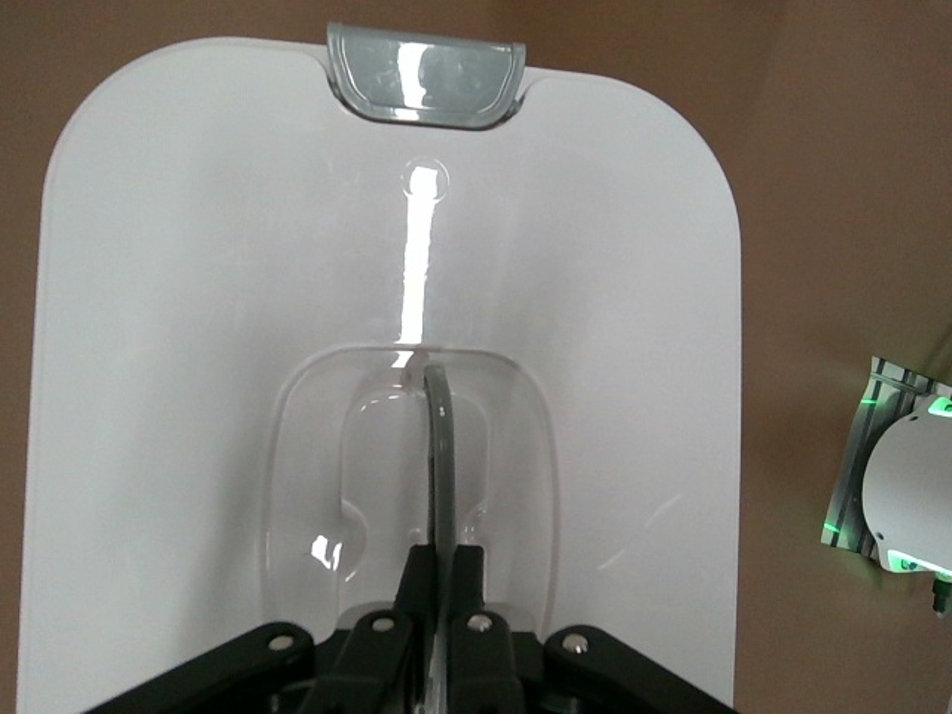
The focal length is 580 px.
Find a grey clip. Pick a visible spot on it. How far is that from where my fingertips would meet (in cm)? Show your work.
Where the fingertips would meet: pixel (444, 581), depth ≈ 16.4 cm
Grey clip: pixel (397, 78), depth ≈ 18.3 cm
Ahead = object depth - fingertip depth = 18.3 - 16.4 = 1.9 cm
Right of the fingertips ≈ -1.6 cm
Down from the fingertips ≈ -15.4 cm
Total distance = √(ahead² + right² + down²) = √(1.9² + (-1.6)² + (-15.4)²) = 15.6 cm
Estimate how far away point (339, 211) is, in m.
0.19
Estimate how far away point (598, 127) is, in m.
0.20
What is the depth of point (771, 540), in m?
0.57
